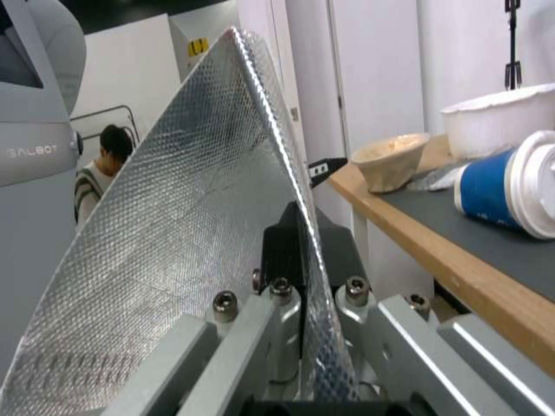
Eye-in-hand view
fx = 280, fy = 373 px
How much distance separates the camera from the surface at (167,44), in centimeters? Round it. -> Maybe 312 centimeters.
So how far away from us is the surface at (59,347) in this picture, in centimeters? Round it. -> The surface at (59,347) sits about 15 centimeters away.
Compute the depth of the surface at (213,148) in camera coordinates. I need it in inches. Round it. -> It's about 6 inches away.
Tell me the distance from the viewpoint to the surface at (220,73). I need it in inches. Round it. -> Somewhere near 6 inches.
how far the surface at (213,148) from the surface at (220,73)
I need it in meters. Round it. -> Roughly 0.03 meters.
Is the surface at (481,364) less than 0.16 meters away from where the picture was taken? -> Yes.
